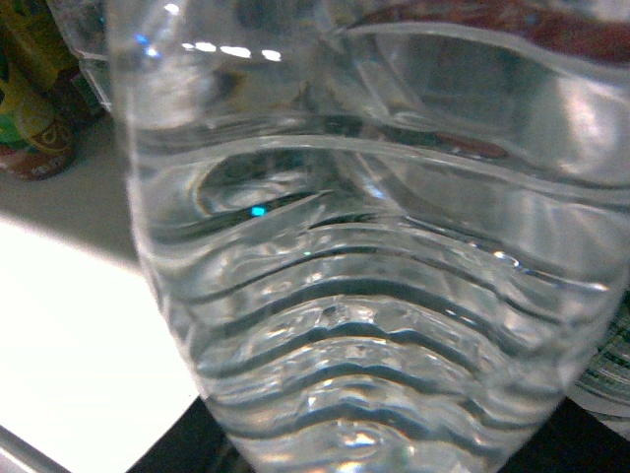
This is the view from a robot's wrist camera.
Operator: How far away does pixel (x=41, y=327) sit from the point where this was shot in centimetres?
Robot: 24.3cm
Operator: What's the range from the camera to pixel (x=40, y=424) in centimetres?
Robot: 20.6cm
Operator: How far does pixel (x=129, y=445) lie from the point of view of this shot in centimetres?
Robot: 19.4cm
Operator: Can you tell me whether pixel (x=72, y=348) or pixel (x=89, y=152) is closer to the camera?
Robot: pixel (x=72, y=348)
